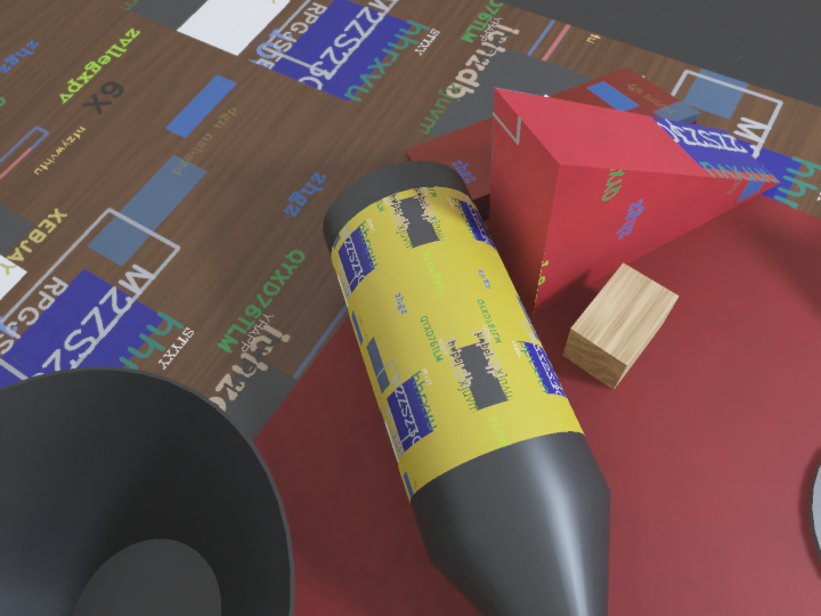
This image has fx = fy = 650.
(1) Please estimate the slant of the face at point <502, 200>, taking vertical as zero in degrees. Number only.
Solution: 0
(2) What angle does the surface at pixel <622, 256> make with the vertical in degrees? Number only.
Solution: 0
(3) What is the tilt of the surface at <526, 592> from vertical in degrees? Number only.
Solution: 56
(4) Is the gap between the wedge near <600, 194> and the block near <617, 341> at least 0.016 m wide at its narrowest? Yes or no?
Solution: no
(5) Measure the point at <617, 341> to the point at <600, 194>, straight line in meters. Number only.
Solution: 0.063
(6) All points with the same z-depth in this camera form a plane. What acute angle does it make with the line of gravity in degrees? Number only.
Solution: 62
